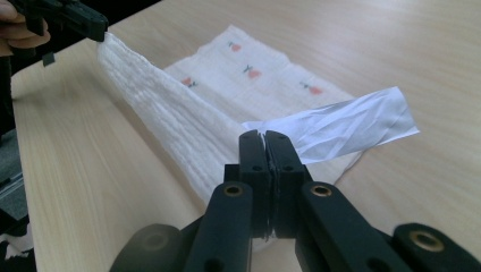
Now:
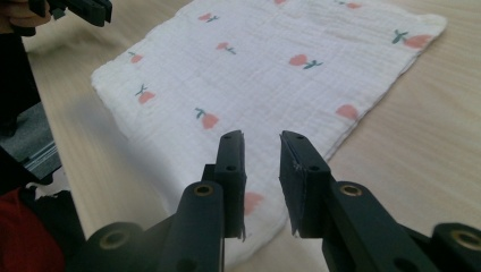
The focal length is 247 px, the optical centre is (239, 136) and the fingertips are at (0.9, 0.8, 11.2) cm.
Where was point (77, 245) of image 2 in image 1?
out of view
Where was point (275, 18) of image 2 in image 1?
[246, 93]
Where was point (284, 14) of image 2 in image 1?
[255, 89]
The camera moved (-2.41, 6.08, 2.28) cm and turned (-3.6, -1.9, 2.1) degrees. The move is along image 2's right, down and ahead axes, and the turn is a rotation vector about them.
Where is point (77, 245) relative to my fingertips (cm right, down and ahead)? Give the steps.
In image 1: out of view, so can't triangulate
Depth by eye ≈ 23.7 cm
Right of the camera ≈ -15.7 cm
Down from the camera ≈ 10.6 cm
Offset = (right, down, depth) - fingertips = (-15.7, 10.6, 23.7) - (0.9, 0.8, 11.2) = (-16.6, 9.8, 12.5) cm
Is that point where the fingertips would close? no
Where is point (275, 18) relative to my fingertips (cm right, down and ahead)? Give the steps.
In image 1: (246, 93)
Lens distortion: small
With the camera's turn undone = (246, 93) rotated by (3.6, 1.9, -2.1) degrees = (252, 76)
Parallax in y = 76 - 18 = 58 px
Pixels from centre = 76 - 136 = -60 px
Depth = (focal length * move down - pixels from centre * move ahead) / parallax = (247 * 6.08 - (-60) * 2.28) / 58 = (1501.76 - (-136.8)) / 58 = 1638.56 / 58 = 28.3 cm
Right of the camera = (x - centre x) * depth / focal length = (275 - 239) * 28.3 / 247 = 4.1 cm
Down from the camera = (y - centre y) * depth / focal length = (18 - 136) * 28.3 / 247 = -13.5 cm
Offset = (right, down, depth) - fingertips = (4.1, -13.5, 28.3) - (0.9, 0.8, 11.2) = (3.2, -14.3, 17.1) cm
Is that point where the fingertips would close? no
